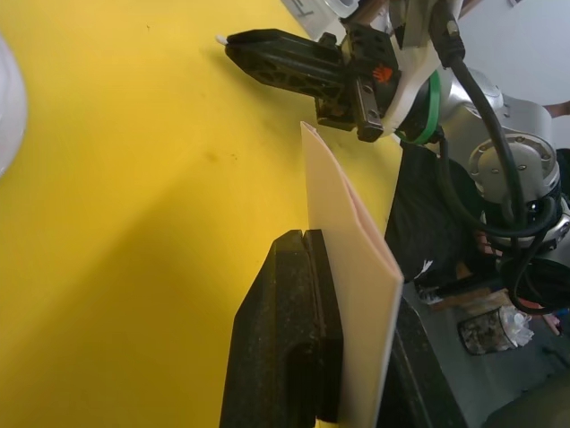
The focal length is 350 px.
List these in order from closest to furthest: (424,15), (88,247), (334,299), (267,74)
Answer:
(334,299) < (88,247) < (424,15) < (267,74)

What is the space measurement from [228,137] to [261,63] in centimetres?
5.4

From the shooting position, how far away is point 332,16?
0.405m

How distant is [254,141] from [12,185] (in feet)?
0.449

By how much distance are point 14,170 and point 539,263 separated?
1.176 ft

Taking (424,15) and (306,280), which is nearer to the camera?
(306,280)

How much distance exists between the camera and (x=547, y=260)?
0.955 ft

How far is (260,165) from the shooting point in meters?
0.221

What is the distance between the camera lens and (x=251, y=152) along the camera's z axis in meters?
0.221

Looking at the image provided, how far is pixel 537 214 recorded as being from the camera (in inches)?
10.74

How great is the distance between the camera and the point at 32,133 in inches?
5.21

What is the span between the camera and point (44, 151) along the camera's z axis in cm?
13.2

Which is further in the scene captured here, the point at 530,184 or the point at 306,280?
the point at 530,184

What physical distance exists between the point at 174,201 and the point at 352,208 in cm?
11.7

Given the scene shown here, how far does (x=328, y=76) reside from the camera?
22.7cm

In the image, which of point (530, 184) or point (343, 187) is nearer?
point (343, 187)

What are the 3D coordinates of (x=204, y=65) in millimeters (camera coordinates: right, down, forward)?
(-52, -97, 230)

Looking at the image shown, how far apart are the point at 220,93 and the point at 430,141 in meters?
0.161

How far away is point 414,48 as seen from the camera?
20.7cm

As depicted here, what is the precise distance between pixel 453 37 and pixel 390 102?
0.209ft

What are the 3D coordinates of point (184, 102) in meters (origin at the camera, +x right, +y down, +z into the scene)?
(-0.057, -0.063, 0.200)

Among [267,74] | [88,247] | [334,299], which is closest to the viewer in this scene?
[334,299]

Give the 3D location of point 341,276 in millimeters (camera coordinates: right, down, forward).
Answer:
(10, 11, 64)
